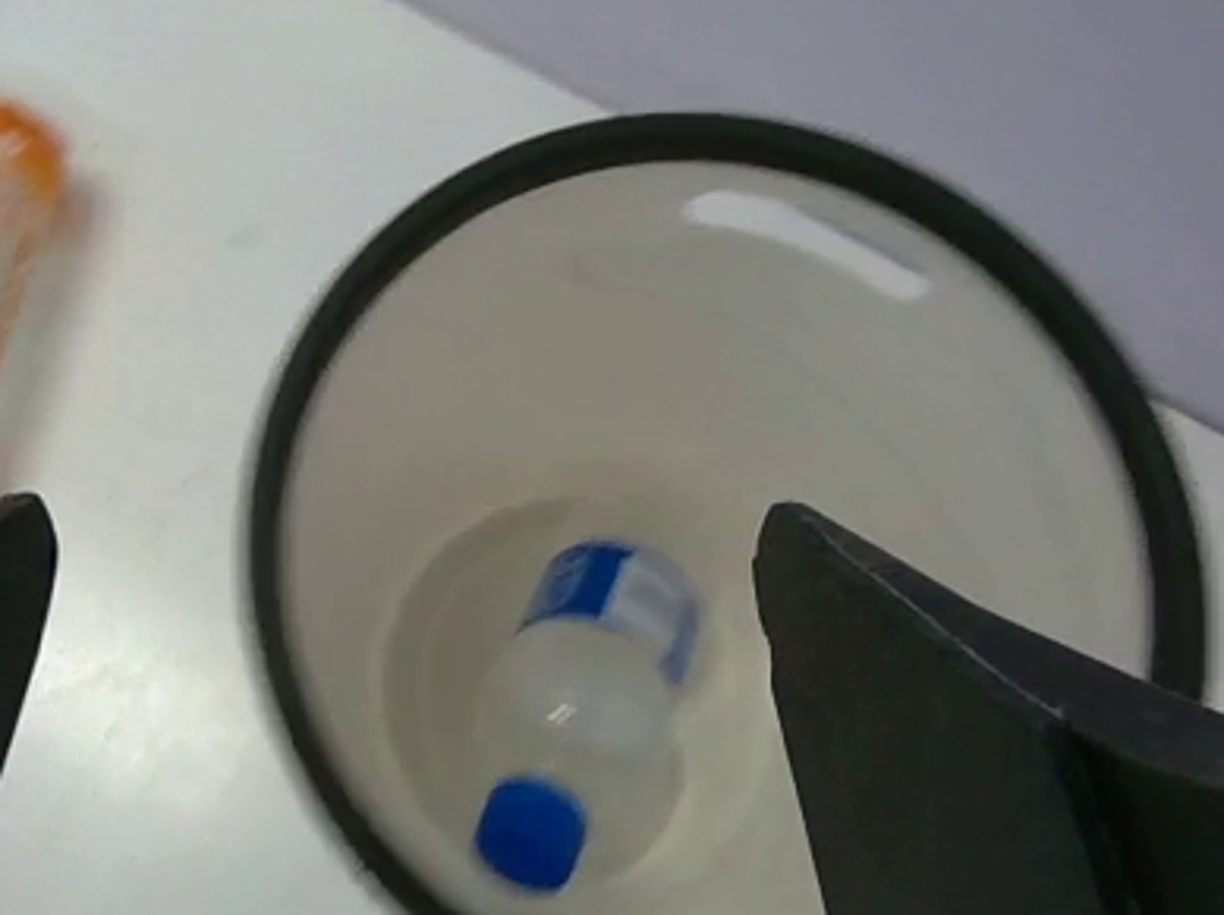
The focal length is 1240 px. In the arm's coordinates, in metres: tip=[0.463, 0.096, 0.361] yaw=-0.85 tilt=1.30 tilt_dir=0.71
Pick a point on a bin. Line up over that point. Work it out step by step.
Bin: at (281, 567)
Spot straight below the gripper: (401, 799)
Gap right in the picture ~ -0.024 m
Gap up in the picture ~ 0.021 m
Picture right, in the arm's axes = (cos(yaw), sin(yaw)) = (cos(-0.85), sin(-0.85)) = (0.660, -0.751)
Picture up, in the arm's axes = (-sin(yaw), cos(yaw)) = (0.751, 0.660)
Move = gap right * picture right + gap up * picture up = -0.024 * (0.660, -0.751) + 0.021 * (0.751, 0.660) = (0.000, 0.032) m
Target = tip + move = (0.463, 0.096) + (0.000, 0.032) = (0.463, 0.128) m
Distance to move = sqrt(0.000**2 + 0.032**2) = 0.032 m
Already lined up (within 0.02 m)? 0.032 >= 0.02, so no
